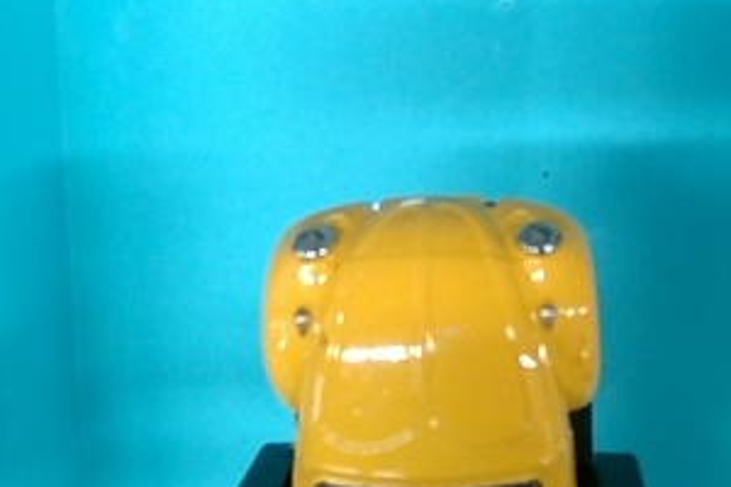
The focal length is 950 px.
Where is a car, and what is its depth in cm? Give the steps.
Pixel: (427, 339)
Edge pixels: (293, 474), (583, 474)
Span in pixels = 583 - 293 = 290 px
Actual span ≈ 3.9 cm
Distance = focal length × actual span / span in pixels = 950 × 3.9 / 290 = 12.8 cm
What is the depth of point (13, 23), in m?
0.230
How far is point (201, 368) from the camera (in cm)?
27.3
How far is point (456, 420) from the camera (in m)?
0.123
